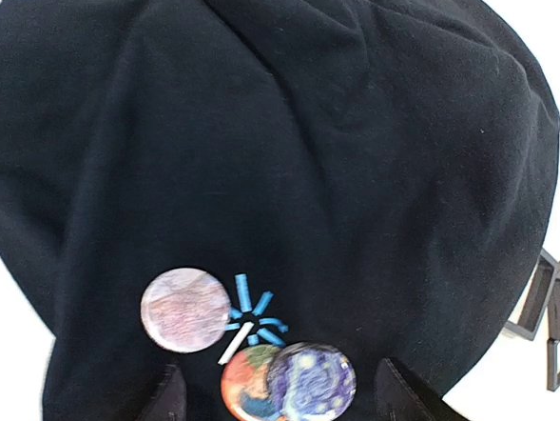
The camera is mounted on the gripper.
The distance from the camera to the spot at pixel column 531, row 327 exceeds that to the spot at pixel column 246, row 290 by 3.6 centimetres.
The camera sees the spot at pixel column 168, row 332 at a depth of 14.8 centimetres.
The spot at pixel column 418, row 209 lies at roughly 15.9 centimetres from the camera.
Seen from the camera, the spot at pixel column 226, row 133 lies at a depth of 14.5 centimetres.
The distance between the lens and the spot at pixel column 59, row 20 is 10.6 centimetres.
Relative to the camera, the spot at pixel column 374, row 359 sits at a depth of 14.0 centimetres.
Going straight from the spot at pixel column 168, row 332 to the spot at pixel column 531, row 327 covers 26.4 centimetres.
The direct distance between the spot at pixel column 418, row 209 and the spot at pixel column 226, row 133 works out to 10.4 centimetres.
